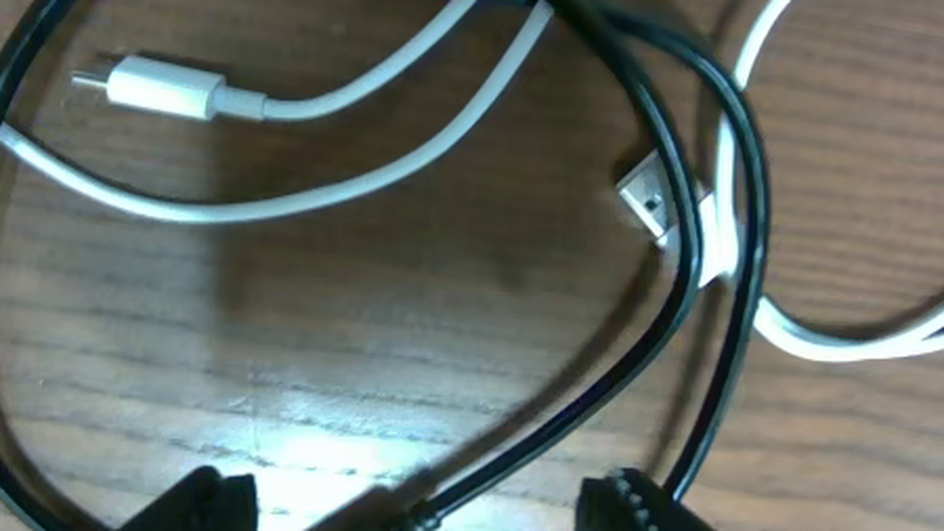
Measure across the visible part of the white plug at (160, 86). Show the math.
Real size ≈ 3.2 cm
Edges: (81, 71), (262, 107)
Apparent size = √((262 − 81)² + (107 − 71)²) = 185 px
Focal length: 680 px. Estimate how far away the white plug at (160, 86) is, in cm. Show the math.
Depth = focal length × real size / apparent size = 680 × 3.2 / 185 = 11.8 cm
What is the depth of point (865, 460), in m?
0.148
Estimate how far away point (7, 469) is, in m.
0.126
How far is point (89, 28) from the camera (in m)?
0.116
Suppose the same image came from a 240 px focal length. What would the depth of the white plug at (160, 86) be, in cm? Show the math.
Depth = focal length × real size / apparent size = 240 × 3.2 / 185 = 4.2 cm
